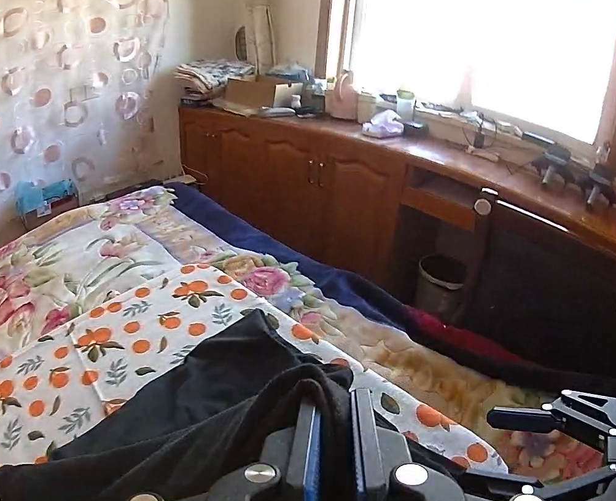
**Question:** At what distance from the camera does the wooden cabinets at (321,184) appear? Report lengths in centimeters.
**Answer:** Estimated at 147.1 cm.

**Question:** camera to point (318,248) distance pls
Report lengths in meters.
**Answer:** Maybe 1.585 m.

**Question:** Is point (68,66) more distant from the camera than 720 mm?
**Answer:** yes

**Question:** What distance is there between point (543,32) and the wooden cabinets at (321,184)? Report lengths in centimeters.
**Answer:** Somewhere around 111.1 cm.

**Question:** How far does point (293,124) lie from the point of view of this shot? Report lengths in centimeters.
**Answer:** Roughly 148.2 cm.

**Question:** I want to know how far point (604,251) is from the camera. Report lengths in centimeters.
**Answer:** I'd say 47.9 cm.

